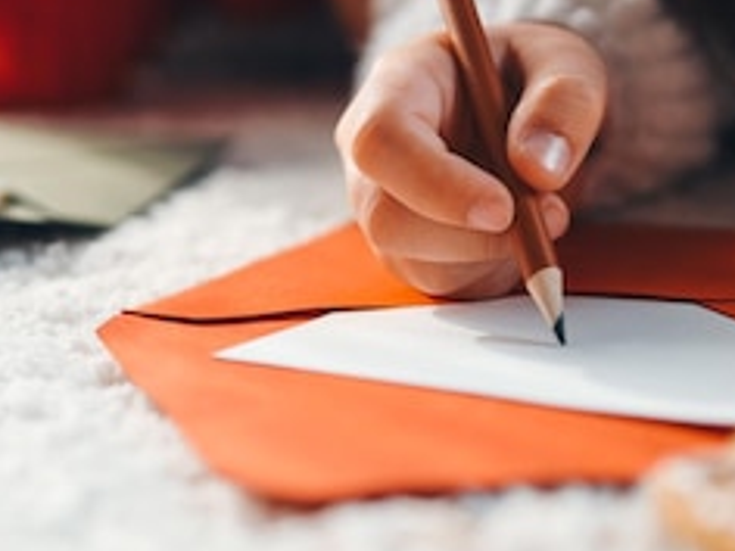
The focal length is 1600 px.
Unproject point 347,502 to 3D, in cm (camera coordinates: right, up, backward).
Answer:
(0, -4, -32)

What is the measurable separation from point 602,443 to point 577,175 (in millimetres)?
206

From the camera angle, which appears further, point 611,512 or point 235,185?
point 235,185

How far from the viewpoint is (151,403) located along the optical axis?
382 millimetres

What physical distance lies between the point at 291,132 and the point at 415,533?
45cm

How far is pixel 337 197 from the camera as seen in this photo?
1.95ft

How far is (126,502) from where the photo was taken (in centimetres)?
32

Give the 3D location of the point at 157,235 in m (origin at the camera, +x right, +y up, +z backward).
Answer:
(-0.07, 0.01, -0.55)

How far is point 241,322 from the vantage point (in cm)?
44

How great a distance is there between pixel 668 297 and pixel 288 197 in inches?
7.4

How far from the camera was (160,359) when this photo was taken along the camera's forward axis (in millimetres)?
406

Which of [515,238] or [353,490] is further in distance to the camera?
[515,238]

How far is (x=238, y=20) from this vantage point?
946 mm

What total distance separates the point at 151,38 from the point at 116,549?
0.64 m

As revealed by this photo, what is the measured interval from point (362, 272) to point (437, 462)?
0.16 metres

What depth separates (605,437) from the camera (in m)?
0.35

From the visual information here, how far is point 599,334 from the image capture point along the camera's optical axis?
1.37ft

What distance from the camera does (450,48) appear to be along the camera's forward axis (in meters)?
0.49

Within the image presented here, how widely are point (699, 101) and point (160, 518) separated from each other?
0.35 meters

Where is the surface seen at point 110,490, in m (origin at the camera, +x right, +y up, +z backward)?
(-0.05, -0.04, -0.33)

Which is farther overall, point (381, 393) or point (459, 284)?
point (459, 284)

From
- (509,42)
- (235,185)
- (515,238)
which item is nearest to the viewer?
(515,238)

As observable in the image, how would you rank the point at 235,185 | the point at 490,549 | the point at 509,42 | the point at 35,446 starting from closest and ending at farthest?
the point at 490,549 → the point at 35,446 → the point at 509,42 → the point at 235,185
